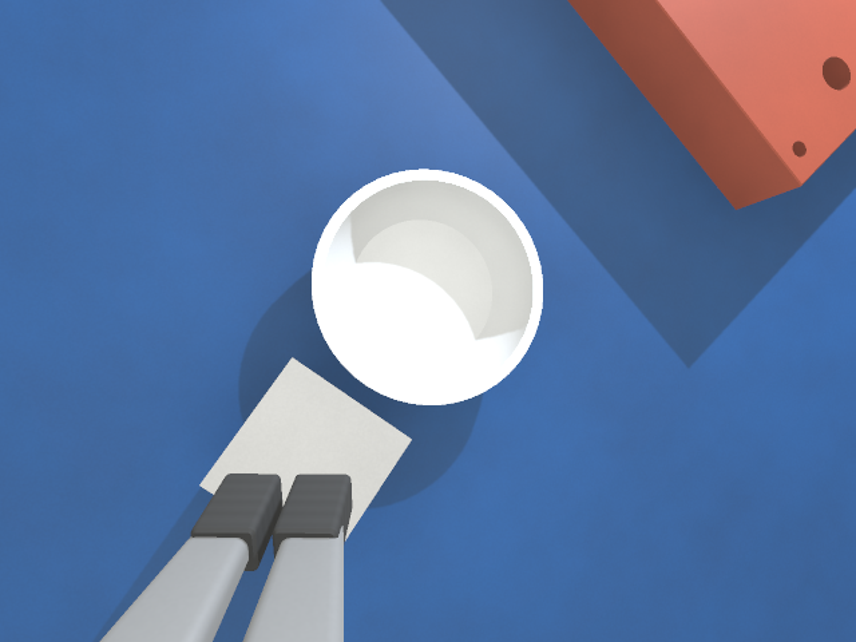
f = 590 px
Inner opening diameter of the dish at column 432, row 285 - 7.3 cm
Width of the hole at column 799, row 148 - 0.6 cm
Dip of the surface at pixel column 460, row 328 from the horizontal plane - 0°
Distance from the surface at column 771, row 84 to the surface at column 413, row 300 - 15.3 cm
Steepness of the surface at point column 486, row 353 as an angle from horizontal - 51°
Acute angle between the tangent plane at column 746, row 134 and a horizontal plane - 90°
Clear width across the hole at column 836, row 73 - 1.3 cm
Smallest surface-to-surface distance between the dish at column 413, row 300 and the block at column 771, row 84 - 8.5 cm
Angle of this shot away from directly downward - 14°
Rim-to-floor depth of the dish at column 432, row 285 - 1.4 cm
